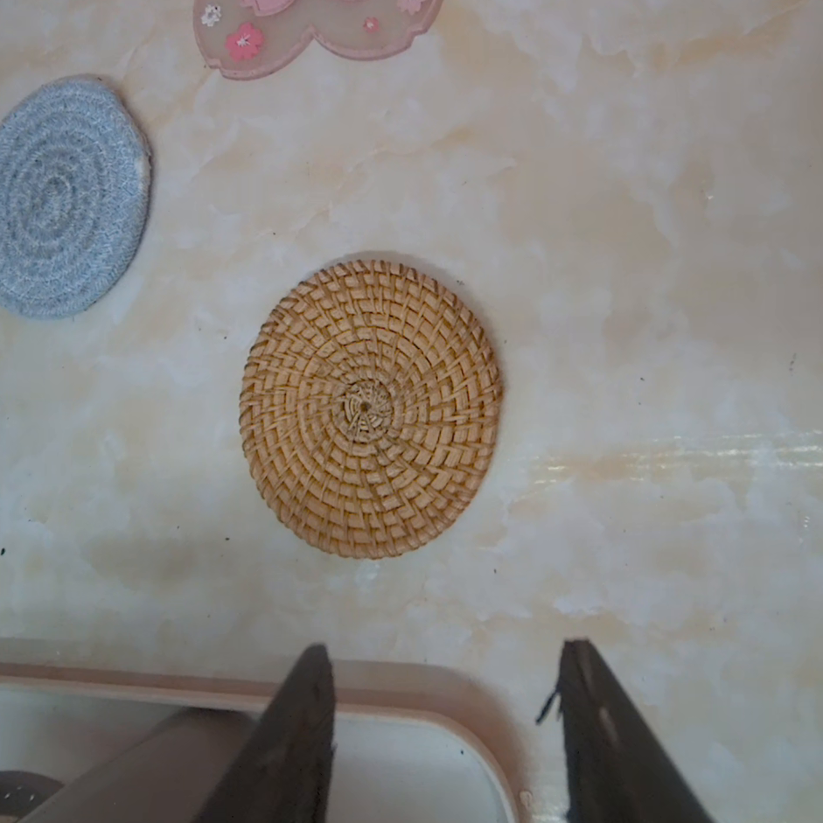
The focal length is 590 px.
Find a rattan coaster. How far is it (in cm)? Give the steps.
Position in the image: (369, 402)
Opposite edges: (241, 393), (496, 424)
Size in pixels = √((496 - 241)² + (424 - 393)²) = 257 px
Real size ≈ 10.5 cm
Depth = focal length · real size / size in pixels = 590 · 10.5 / 257 = 24.1 cm
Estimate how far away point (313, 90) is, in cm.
25.6
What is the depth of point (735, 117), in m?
0.211
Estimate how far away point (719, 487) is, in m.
0.199
